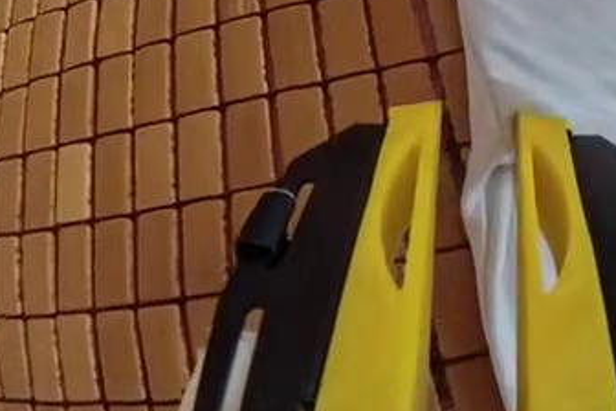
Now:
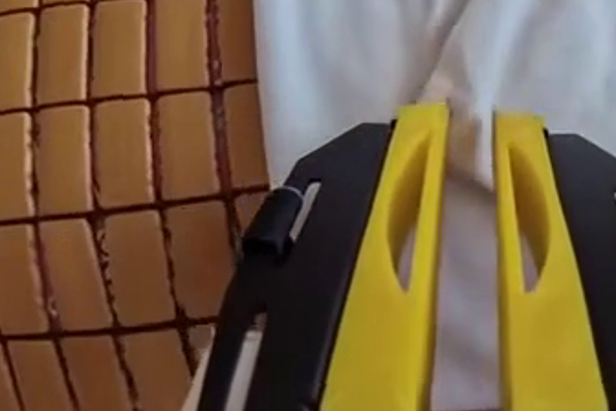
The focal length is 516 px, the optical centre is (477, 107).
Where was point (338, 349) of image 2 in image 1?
on the gripper
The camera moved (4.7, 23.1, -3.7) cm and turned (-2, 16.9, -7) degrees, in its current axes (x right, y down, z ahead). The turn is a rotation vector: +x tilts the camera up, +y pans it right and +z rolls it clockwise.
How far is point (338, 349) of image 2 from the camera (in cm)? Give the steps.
Same point in image 1: it moves with the camera, so can't triangulate
Depth by eye ~ 6.8 cm
